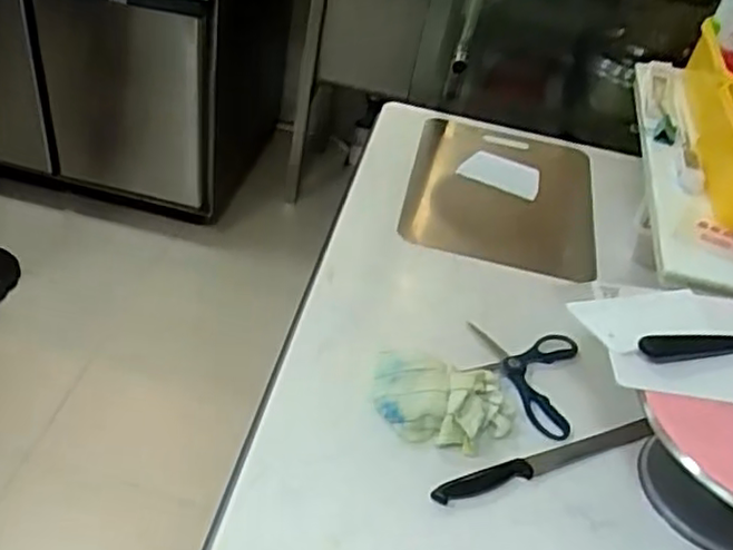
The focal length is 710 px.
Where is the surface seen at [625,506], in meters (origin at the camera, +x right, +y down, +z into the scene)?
(0.276, 0.254, 0.781)

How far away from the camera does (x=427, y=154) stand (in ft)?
4.61

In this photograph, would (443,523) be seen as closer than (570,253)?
Yes

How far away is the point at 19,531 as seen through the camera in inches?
80.23

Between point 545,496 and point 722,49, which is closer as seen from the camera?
point 545,496

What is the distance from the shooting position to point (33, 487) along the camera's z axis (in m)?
2.16

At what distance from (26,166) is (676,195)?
2257mm

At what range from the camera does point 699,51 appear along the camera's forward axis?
1.25 meters

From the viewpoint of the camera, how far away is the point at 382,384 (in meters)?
0.81

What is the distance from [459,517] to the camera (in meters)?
0.72

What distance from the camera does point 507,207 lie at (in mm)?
1257

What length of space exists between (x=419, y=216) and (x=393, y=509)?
0.73 m

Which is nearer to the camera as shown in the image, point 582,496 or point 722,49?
point 582,496

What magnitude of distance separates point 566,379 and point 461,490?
0.836 ft

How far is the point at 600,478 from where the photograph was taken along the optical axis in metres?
0.81

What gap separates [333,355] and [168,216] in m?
1.82

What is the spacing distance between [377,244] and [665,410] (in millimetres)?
480

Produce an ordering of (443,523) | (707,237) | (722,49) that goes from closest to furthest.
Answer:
1. (443,523)
2. (707,237)
3. (722,49)

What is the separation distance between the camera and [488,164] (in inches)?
51.09

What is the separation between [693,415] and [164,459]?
5.856 ft

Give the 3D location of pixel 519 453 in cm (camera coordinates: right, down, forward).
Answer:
(16.8, 20.5, 80.5)

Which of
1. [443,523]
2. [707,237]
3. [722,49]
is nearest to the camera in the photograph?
[443,523]

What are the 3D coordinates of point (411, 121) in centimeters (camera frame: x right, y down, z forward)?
(6.9, -25.8, 133.4)
